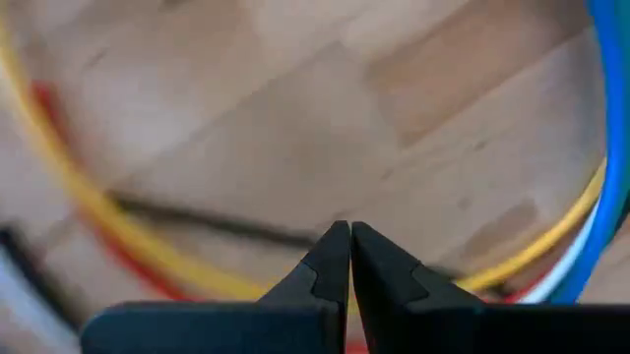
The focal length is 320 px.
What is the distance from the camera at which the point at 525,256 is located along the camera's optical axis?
12.4cm

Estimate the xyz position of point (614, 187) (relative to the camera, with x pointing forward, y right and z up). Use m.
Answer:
(0.117, 0.111, -0.003)

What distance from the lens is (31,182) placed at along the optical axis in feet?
0.309

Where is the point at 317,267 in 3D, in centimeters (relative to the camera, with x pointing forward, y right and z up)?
(7.0, 0.0, -1.9)

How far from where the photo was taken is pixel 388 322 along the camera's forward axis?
63 millimetres

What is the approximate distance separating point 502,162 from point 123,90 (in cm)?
12.9

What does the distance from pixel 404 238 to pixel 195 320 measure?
0.094 m

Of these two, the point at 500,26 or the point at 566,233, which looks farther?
the point at 566,233

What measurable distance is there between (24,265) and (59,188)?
0.092ft

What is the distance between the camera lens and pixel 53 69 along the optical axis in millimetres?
89

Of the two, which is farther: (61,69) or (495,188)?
(495,188)

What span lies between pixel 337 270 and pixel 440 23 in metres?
0.086

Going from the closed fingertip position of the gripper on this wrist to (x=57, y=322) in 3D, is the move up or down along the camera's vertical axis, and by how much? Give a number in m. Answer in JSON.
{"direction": "down", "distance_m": 0.028}

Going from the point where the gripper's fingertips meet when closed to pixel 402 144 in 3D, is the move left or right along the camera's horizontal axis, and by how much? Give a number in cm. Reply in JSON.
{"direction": "right", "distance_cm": 1.9}

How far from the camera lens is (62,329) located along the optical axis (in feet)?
0.344

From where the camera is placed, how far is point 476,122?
4.42 inches

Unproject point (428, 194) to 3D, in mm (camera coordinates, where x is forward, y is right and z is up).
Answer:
(115, 40, -5)

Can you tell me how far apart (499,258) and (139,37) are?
147mm

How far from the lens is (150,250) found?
0.337 feet

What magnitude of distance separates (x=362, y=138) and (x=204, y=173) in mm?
53

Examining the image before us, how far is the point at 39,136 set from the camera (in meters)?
0.092

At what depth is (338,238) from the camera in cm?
8.8

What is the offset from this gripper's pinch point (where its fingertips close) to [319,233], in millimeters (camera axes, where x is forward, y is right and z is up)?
(2, -9, 0)

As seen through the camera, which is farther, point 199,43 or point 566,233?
point 566,233

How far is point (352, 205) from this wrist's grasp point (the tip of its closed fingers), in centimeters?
1.1
